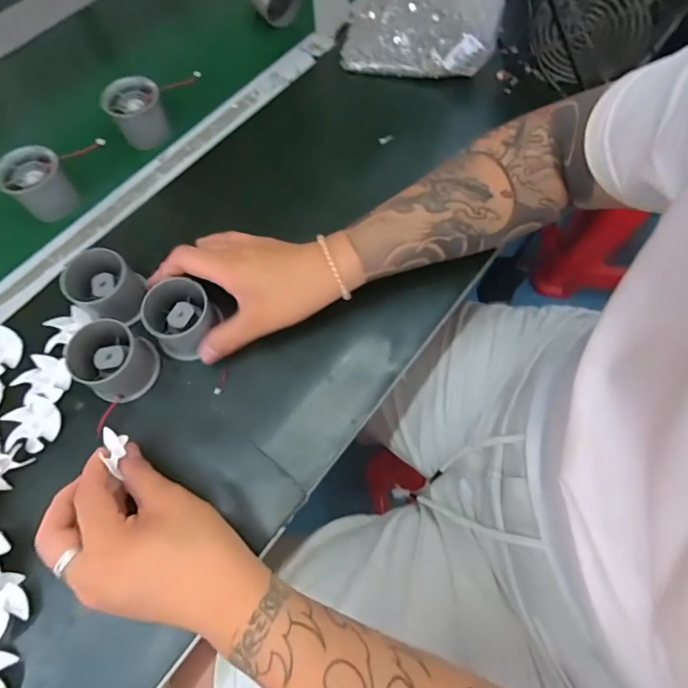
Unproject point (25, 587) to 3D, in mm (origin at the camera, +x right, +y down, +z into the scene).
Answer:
(-221, 166, 338)

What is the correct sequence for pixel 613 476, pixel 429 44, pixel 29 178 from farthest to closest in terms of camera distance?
1. pixel 429 44
2. pixel 29 178
3. pixel 613 476

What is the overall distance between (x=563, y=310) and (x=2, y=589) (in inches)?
22.94

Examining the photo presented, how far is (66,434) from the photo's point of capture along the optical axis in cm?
37.4

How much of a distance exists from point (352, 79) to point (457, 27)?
0.413 feet

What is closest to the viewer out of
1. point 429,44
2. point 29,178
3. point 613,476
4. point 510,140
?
point 613,476

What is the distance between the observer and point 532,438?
1.385 ft

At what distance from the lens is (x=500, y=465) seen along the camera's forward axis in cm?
44.1

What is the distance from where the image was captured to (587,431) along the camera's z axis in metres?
0.331

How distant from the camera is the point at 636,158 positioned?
0.288 meters

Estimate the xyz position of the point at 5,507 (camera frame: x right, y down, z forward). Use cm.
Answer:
(-25.3, 11.9, 35.6)

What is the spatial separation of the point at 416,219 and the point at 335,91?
24.1 cm

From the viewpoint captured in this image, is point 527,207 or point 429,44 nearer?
point 527,207

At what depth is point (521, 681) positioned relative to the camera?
1.312 feet

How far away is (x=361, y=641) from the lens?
30.9 cm

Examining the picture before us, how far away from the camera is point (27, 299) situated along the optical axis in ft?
1.338

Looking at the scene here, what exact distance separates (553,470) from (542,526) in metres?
0.044

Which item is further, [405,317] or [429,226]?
[405,317]

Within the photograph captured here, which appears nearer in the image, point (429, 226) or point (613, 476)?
point (613, 476)

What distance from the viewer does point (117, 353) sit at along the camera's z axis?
1.188 feet

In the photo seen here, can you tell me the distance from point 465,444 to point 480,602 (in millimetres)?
136

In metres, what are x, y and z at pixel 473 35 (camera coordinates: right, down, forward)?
(0.142, -0.339, 0.471)

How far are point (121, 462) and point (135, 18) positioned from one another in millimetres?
749
